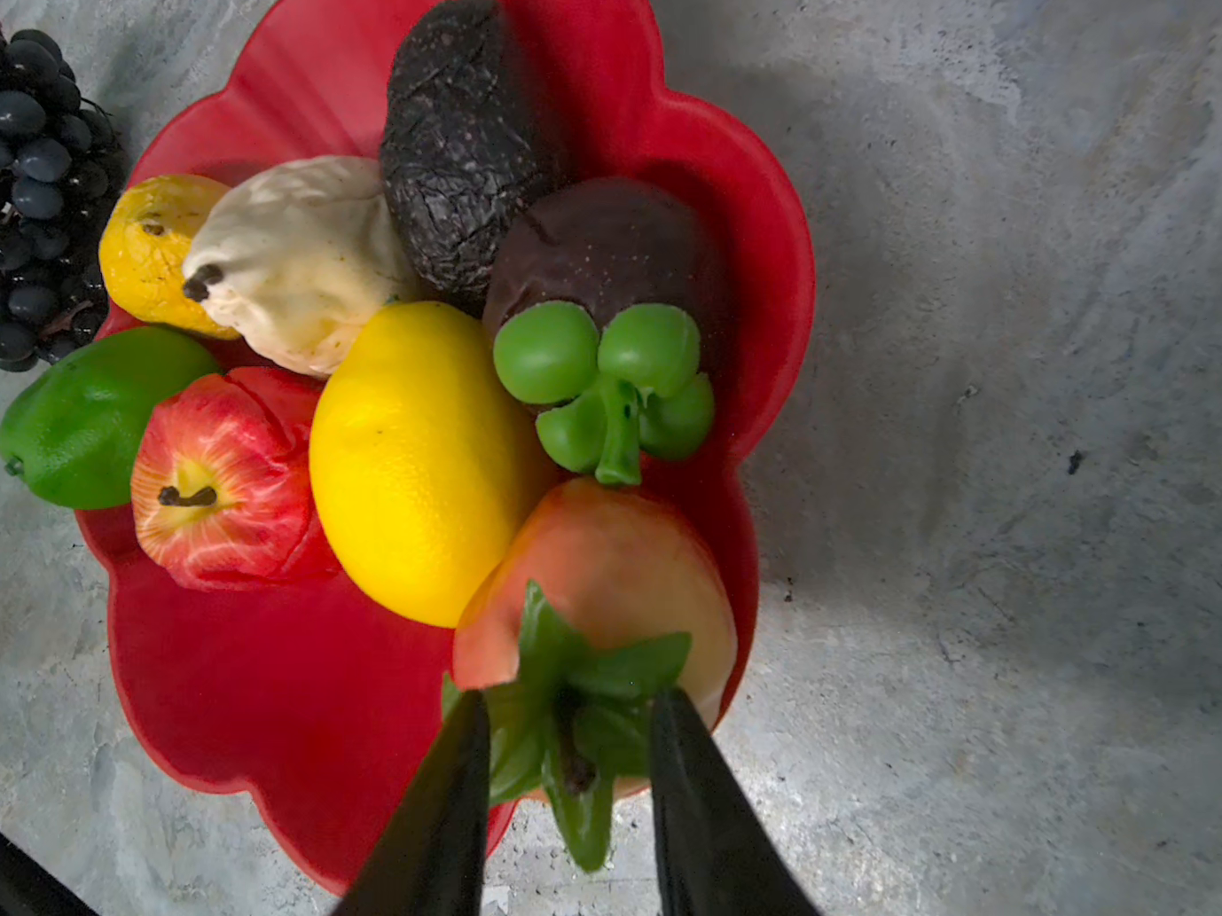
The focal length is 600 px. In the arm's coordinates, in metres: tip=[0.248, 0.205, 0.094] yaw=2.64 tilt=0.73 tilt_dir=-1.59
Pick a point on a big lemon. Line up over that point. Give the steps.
Big lemon: pixel (420, 465)
Spot straight below the gripper: (562, 722)
Error right in the picture ≈ -0.052 m
Error up in the picture ≈ 0.039 m
Picture right, in the arm's axes = (cos(yaw), sin(yaw)) = (cos(2.64), sin(2.64)) = (-0.877, 0.481)
Picture up, in the arm's axes = (-sin(yaw), cos(yaw)) = (-0.481, -0.877)
Move = error right * picture right + error up * picture up = -0.052 * (-0.877, 0.481) + 0.039 * (-0.481, -0.877) = (0.027, -0.059) m
Target = tip + move = (0.248, 0.205) + (0.027, -0.059) = (0.275, 0.146) m
Length of the move = sqrt(0.027^2 + (-0.059)^2) = 0.065 m
Lined up before moving (within 0.02 m)? 0.065 >= 0.02, so no
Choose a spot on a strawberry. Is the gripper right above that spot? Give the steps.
Strawberry: pixel (605, 564)
Spot straight below the gripper: (562, 722)
Error right in the picture ≈ 0.004 m
Error up in the picture ≈ 0.022 m
Picture right, in the arm's axes = (cos(yaw), sin(yaw)) = (cos(2.64), sin(2.64)) = (-0.877, 0.481)
Picture up, in the arm's axes = (-sin(yaw), cos(yaw)) = (-0.481, -0.877)
Move = error right * picture right + error up * picture up = 0.004 * (-0.877, 0.481) + 0.022 * (-0.481, -0.877) = (-0.014, -0.017) m
Target = tip + move = (0.248, 0.205) + (-0.014, -0.017) = (0.234, 0.188) m
Length of the move = sqrt((-0.014)^2 + (-0.017)^2) = 0.022 m
Lined up (within 0.02 m)? 0.022 >= 0.02, so no
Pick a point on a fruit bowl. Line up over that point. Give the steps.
Fruit bowl: pixel (262, 686)
Spot straight below the gripper: (562, 722)
Error right in the picture ≈ -0.131 m
Error up in the picture ≈ -0.026 m, ignoring height (the point only appears above the landing spot because of the viewpoint)
Picture right, in the arm's axes = (cos(yaw), sin(yaw)) = (cos(2.64), sin(2.64)) = (-0.877, 0.481)
Picture up, in the arm's axes = (-sin(yaw), cos(yaw)) = (-0.481, -0.877)
Move = error right * picture right + error up * picture up = -0.131 * (-0.877, 0.481) + (-0.026) * (-0.481, -0.877) = (0.127, -0.040) m
Target = tip + move = (0.248, 0.205) + (0.127, -0.040) = (0.375, 0.165) m
Length of the move = sqrt(0.127^2 + (-0.040)^2) = 0.133 m
Lined up before moving (within 0.02 m)? 0.133 >= 0.02, so no
